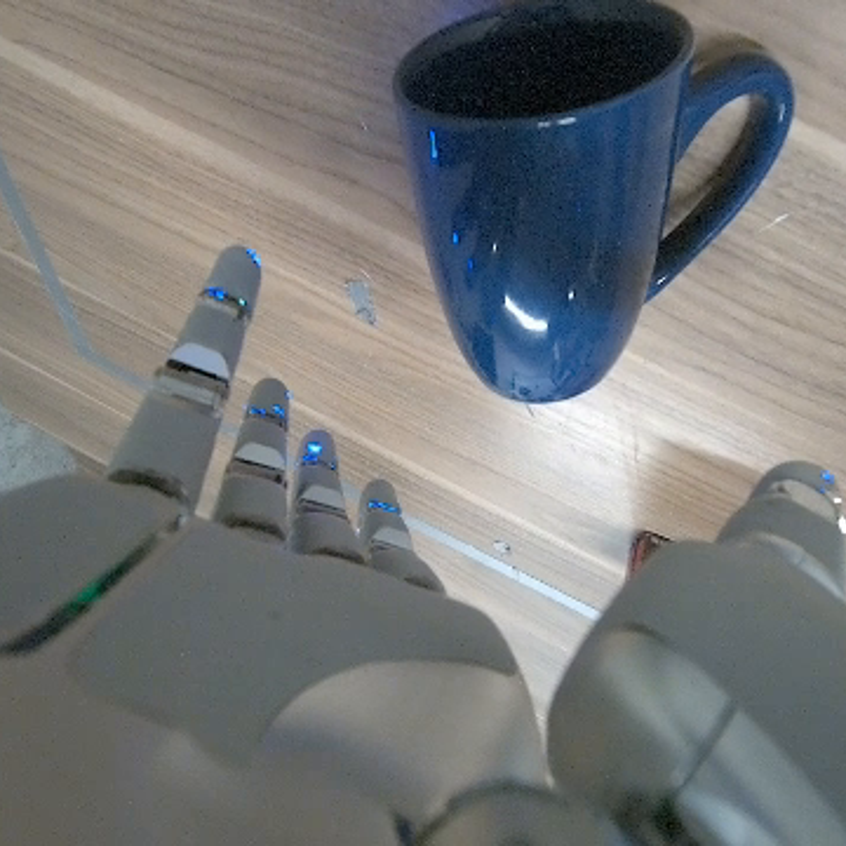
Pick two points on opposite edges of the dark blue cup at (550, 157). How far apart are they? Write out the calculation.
Actual span ≈ 11.5 cm
Edges: (416, 47), (683, 266)
Span in pixels = √((683 - 416)² + (266 - 47)²) = 345 px
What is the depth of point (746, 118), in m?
0.173
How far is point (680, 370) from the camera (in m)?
0.251
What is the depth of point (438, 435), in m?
0.364
